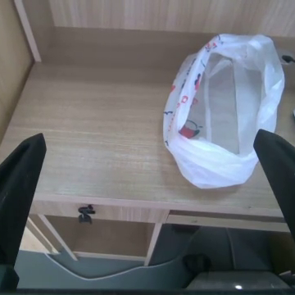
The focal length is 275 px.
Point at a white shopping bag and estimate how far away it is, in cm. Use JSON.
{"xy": [221, 106], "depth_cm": 53.2}
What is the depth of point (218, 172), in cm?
39.7
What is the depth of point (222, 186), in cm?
41.5
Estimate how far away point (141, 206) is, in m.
0.441
